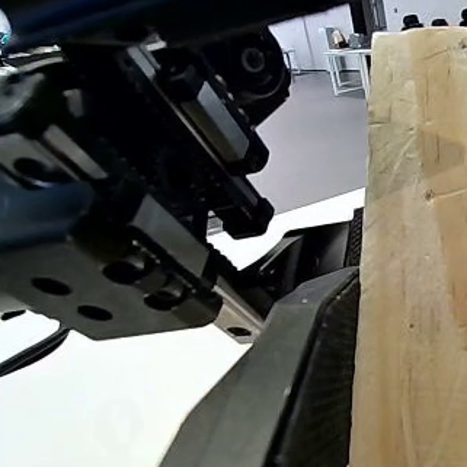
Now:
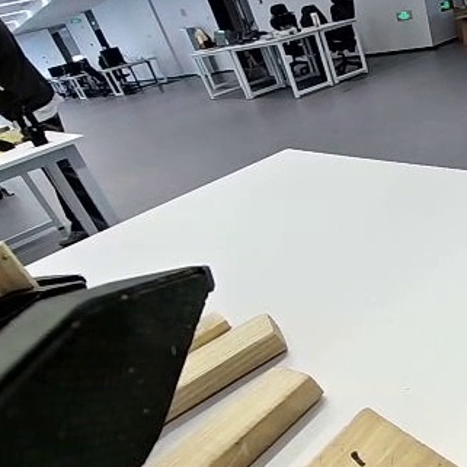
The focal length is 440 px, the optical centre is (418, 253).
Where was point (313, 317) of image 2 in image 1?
hidden
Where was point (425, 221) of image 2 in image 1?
out of view
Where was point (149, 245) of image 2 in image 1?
hidden
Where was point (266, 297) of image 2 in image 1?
hidden
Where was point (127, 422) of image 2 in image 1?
on the gripper
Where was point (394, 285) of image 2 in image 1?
out of view
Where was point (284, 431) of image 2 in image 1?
out of view
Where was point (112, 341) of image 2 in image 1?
on the gripper
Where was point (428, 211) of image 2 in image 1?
out of view
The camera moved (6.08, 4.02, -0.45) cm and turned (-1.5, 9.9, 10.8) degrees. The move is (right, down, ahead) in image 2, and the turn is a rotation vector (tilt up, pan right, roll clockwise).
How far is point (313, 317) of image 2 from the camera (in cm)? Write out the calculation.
In image 1: hidden, so can't triangulate
Depth by eye: about 36.2 cm
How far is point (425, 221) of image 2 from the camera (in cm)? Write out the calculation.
In image 1: out of view, so can't triangulate
Depth by eye: about 45.8 cm
